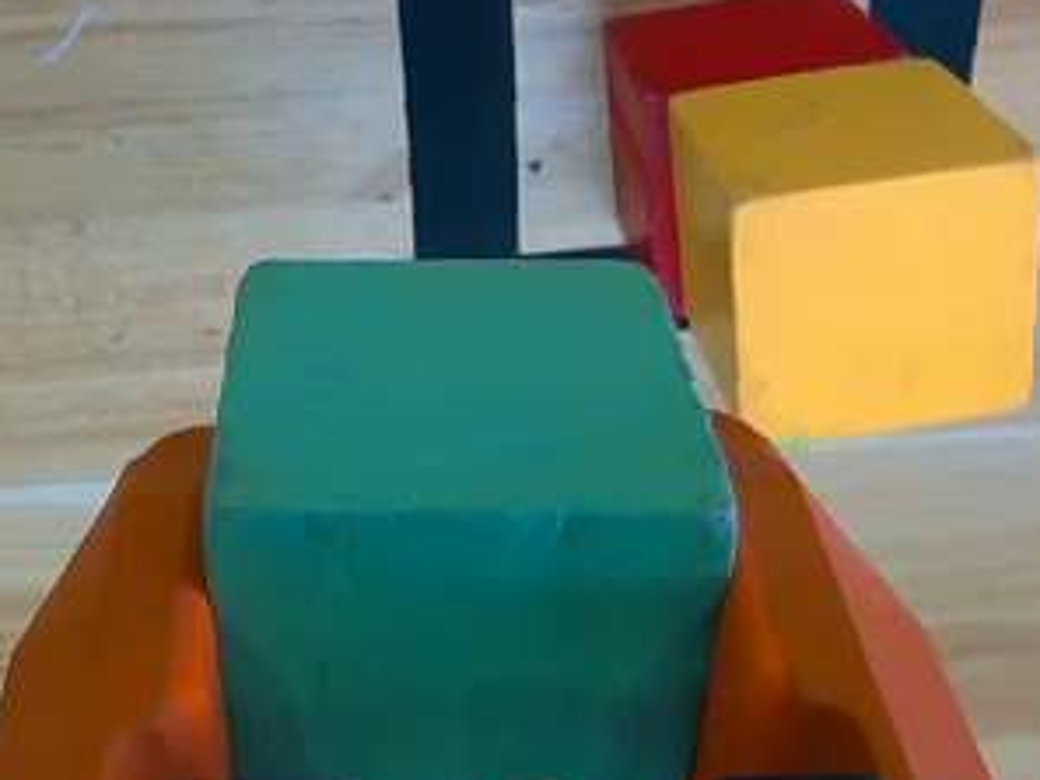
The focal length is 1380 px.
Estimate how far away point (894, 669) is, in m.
0.098
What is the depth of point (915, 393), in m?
0.186
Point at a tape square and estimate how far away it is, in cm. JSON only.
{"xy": [460, 1], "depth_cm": 24.1}
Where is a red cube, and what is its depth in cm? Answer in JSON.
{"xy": [730, 71], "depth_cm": 21.1}
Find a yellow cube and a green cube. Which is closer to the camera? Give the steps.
Yellow cube: pixel (863, 243), depth ≈ 17.6 cm
Green cube: pixel (460, 519), depth ≈ 10.8 cm
Compare the depths: 10.8 < 17.6
Answer: green cube
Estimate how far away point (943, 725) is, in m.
0.095
